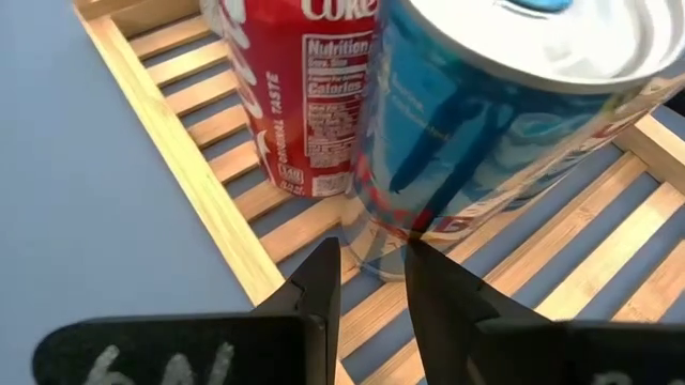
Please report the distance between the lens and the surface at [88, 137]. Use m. About 0.196 m
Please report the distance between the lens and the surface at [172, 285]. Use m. About 0.165 m
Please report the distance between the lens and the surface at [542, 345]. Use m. About 0.045 m
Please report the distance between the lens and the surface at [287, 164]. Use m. About 0.150 m
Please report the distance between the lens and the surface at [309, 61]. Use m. About 0.098 m
